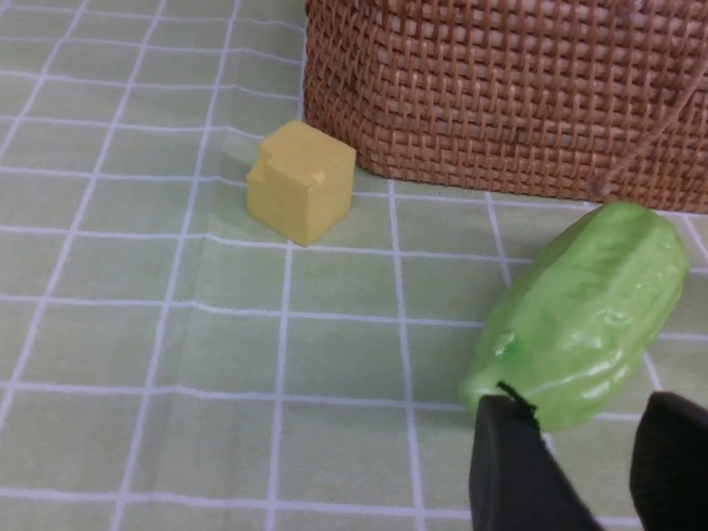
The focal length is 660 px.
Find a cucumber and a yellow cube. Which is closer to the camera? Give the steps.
Cucumber: at (575, 321), depth ~ 21.8 cm
Yellow cube: at (300, 178), depth ~ 27.3 cm
Comparison: 21.8 < 27.3
Closer to the camera: cucumber
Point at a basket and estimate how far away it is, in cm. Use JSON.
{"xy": [582, 100], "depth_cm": 29.0}
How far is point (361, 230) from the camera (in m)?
0.305
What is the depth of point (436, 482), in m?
0.223
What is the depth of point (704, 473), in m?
0.099
